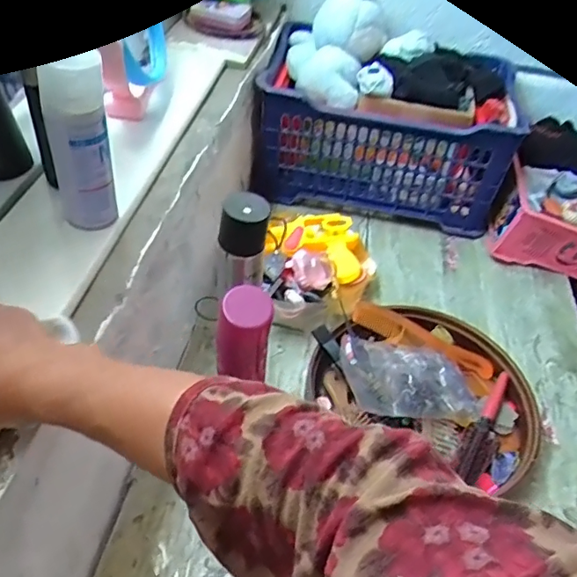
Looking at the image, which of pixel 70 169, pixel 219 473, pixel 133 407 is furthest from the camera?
pixel 70 169

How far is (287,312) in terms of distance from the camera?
0.762 m

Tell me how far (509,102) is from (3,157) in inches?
27.43

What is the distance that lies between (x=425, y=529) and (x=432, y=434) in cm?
44.8

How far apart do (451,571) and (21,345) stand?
293mm

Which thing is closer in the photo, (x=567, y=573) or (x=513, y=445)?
(x=567, y=573)

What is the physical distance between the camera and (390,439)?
285 mm

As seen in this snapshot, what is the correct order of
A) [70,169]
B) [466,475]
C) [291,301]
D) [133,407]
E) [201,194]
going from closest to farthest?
[133,407], [70,169], [466,475], [201,194], [291,301]

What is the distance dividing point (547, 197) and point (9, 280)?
77.8cm

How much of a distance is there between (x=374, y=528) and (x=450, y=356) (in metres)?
0.545

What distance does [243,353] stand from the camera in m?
0.503

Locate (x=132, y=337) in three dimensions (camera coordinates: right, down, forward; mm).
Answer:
(-154, 48, 519)

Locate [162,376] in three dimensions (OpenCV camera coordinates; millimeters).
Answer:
(-83, 58, 345)

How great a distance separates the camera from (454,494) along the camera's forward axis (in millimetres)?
243

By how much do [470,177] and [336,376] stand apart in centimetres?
39.5

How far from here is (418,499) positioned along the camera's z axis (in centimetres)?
24.6

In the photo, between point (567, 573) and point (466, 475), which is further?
point (466, 475)

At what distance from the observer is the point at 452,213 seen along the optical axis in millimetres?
901

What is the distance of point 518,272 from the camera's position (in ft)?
2.916

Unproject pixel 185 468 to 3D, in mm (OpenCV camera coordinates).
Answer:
(-57, 100, 291)

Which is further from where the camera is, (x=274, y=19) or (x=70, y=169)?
(x=274, y=19)

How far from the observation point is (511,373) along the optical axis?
704 millimetres

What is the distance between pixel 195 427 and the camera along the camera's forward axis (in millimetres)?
300
